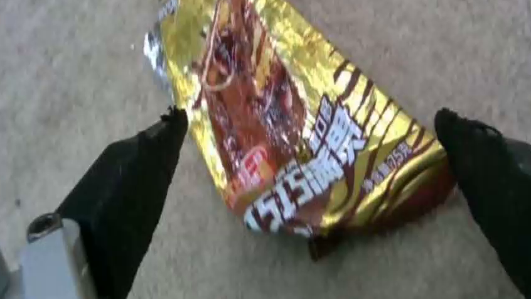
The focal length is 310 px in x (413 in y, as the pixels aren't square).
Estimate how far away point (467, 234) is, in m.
0.107
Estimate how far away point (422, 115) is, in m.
0.127
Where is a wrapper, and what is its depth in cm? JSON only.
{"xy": [280, 133], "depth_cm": 13.4}
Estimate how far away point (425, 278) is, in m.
0.107
